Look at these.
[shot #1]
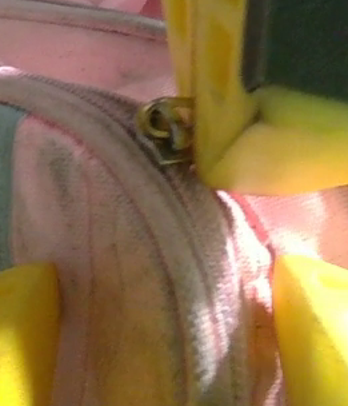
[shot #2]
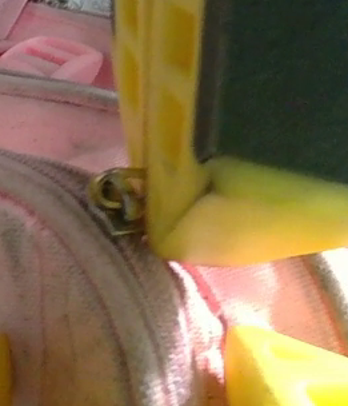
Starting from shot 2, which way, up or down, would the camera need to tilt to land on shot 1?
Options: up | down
down
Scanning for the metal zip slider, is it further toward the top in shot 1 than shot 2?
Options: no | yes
yes
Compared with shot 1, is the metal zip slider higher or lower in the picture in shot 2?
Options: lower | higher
lower
